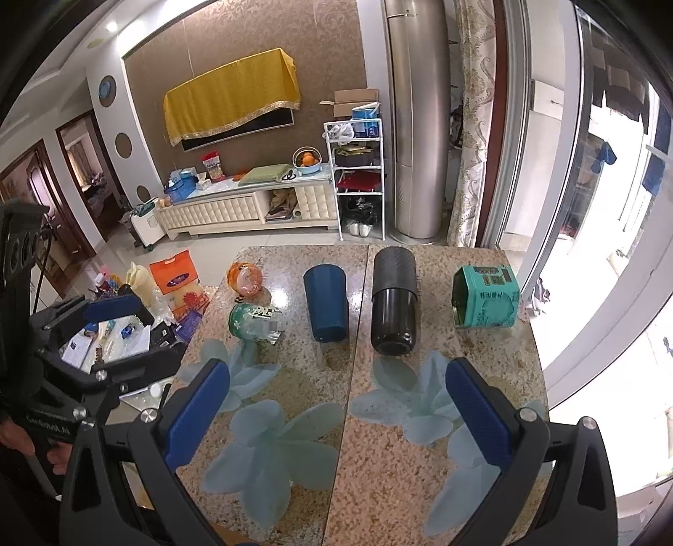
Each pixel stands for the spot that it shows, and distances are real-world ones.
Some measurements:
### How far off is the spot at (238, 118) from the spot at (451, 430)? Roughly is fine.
Roughly 212 centimeters

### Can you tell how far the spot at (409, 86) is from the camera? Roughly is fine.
Roughly 104 centimeters

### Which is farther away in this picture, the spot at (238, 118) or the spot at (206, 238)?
The spot at (206, 238)

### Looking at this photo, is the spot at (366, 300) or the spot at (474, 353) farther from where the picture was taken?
The spot at (366, 300)

